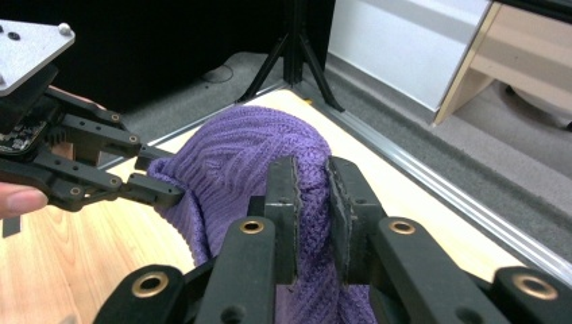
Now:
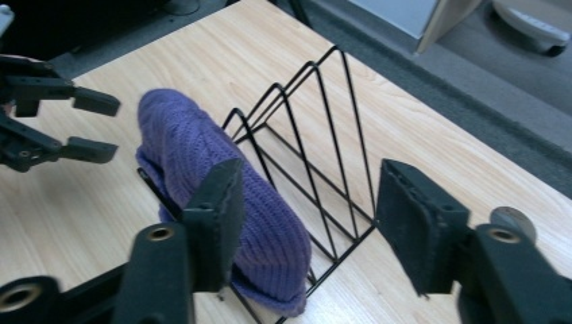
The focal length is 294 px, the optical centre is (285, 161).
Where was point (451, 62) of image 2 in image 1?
[468, 134]
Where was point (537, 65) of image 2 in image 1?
[557, 140]
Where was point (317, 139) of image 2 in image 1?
hidden
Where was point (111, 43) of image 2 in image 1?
[152, 106]
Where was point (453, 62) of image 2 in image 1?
[471, 134]
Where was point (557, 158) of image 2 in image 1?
out of view
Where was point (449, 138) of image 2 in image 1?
[459, 235]
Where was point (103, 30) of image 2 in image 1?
[147, 95]
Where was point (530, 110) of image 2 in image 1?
[554, 185]
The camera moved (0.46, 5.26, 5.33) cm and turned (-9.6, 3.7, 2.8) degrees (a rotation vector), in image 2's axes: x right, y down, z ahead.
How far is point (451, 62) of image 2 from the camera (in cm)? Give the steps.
In image 1: (468, 134)
Lens distortion: small
Without the rotation = (468, 134) rotated by (9.6, -3.7, -2.8) degrees = (445, 77)
Parallax in y = 77 − 62 = 15 px
Pixels from centre = 77 − 161 = -84 px
Depth = (focal length × move down − pixels from centre × move ahead) ÷ parallax = (294 × 5.26 − (-84) × 5.33) ÷ 15 = (1546.44 − (-447.72)) ÷ 15 = 1994.16 ÷ 15 = 132.9 cm
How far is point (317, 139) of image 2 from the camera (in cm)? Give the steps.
In image 1: hidden, so can't triangulate
Depth ≈ 38.1 cm
